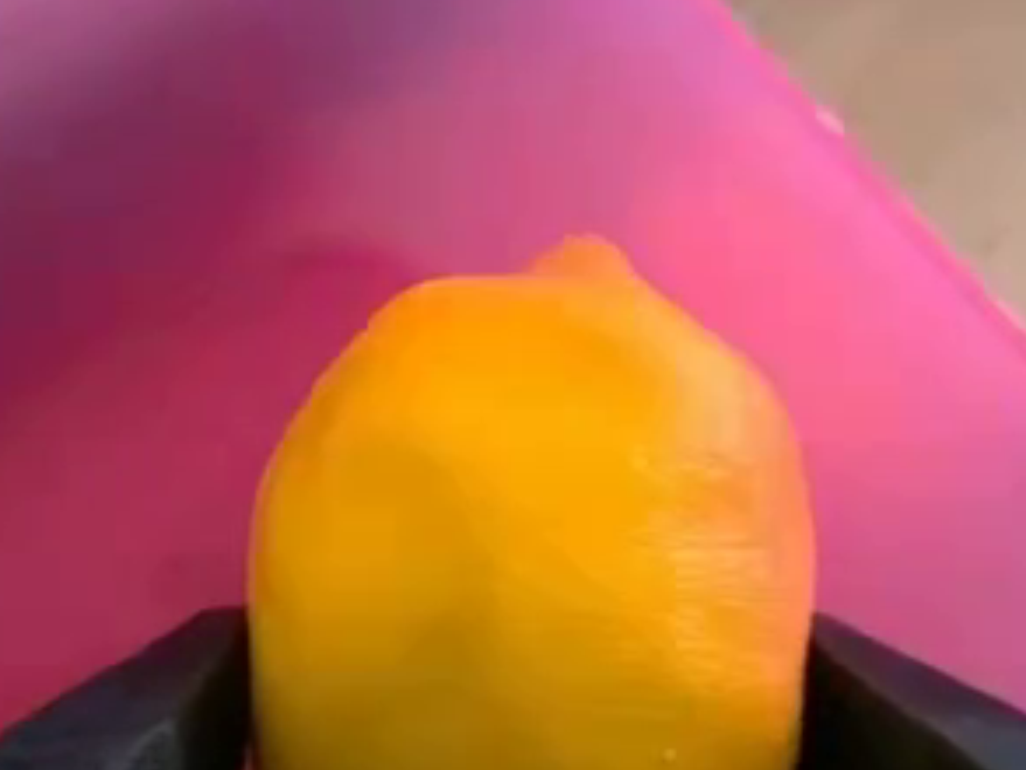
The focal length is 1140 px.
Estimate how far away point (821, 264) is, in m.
0.16
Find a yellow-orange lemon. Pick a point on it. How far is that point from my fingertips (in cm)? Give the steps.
Where the fingertips would meet: at (511, 665), depth ≈ 11.0 cm
Yellow-orange lemon: at (527, 631), depth ≈ 8.4 cm
Forward = object depth − fingertip depth = 8.4 − 11.0 = -2.6 cm
Right of the fingertips ≈ -0.1 cm
Down from the fingertips ≈ -0.7 cm
Total distance = √(forward² + right² + down²) = √((-2.6)² + (-0.1)² + (-0.7)²) = 2.7 cm
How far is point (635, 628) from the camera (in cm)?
8.3
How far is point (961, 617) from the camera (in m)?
0.15
